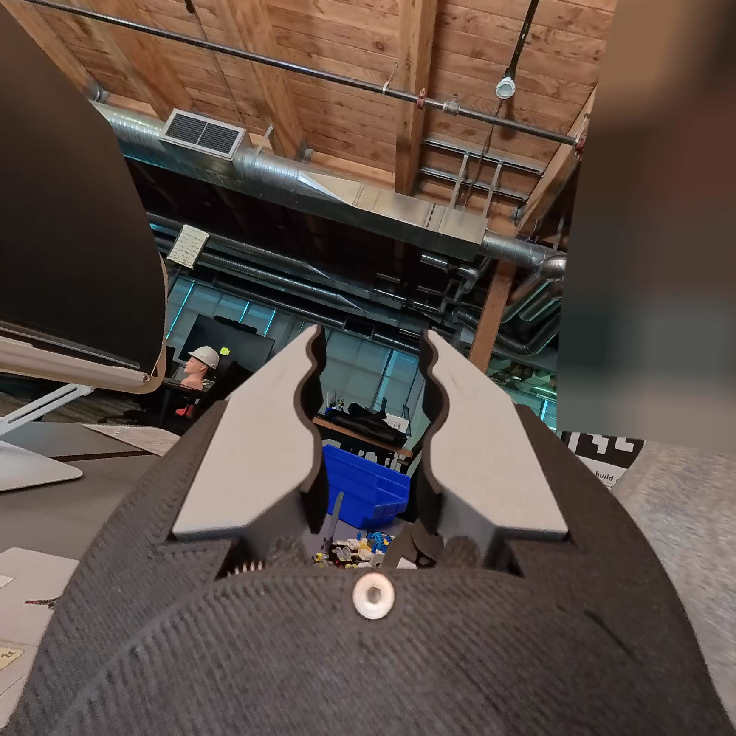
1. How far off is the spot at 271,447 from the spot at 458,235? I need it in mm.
Looks like 3114 mm.
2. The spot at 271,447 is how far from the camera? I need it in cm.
8.0 cm or so.
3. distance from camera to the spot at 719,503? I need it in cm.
Estimated at 25.9 cm.
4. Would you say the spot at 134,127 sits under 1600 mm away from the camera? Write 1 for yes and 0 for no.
0
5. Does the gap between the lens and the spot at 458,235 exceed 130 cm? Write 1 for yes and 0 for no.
1
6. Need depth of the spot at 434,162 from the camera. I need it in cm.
Roughly 325.6 cm.
